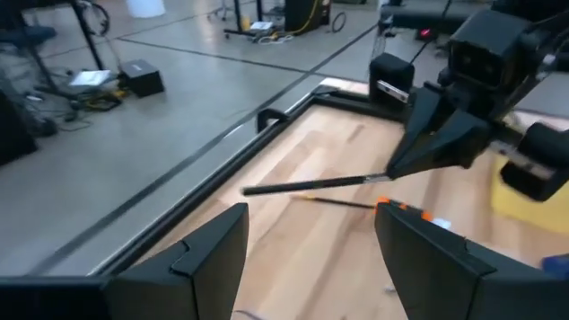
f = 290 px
The z-distance from the camera to the spot at (x=131, y=182) is 1.9m.
The camera's distance to the spot at (x=387, y=65) comes out to 0.3m.
In this photo, of the spot at (x=295, y=143) and the spot at (x=143, y=217), the more distant one is the spot at (x=143, y=217).
In camera coordinates, the spot at (x=126, y=85) has a depth of 3.0m.
